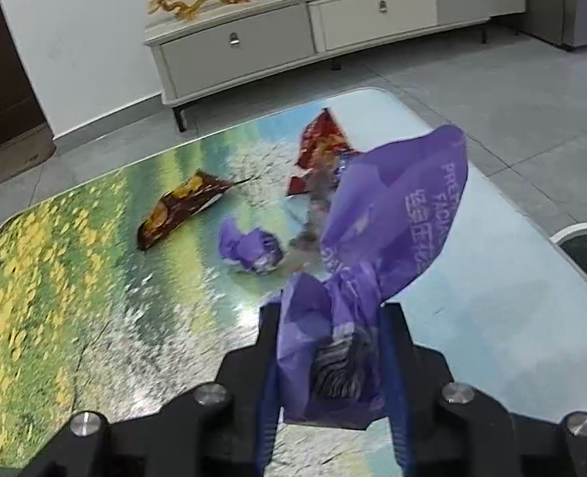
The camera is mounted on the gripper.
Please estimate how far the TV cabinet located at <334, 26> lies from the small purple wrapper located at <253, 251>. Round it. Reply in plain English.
The TV cabinet located at <334, 26> and the small purple wrapper located at <253, 251> sit about 150 cm from each other.
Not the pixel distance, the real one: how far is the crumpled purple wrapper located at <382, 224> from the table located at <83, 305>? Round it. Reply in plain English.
Straight-line distance, the crumpled purple wrapper located at <382, 224> to the table located at <83, 305>: 34 cm.
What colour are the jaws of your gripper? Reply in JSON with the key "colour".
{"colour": "black"}
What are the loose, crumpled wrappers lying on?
A table with a printed top
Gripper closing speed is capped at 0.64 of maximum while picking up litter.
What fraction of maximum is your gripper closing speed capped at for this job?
My gripper closing speed is capped at 0.64 of maximum.
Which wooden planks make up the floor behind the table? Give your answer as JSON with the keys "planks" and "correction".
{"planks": null, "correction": "The floor is grey tile, not wooden planks."}
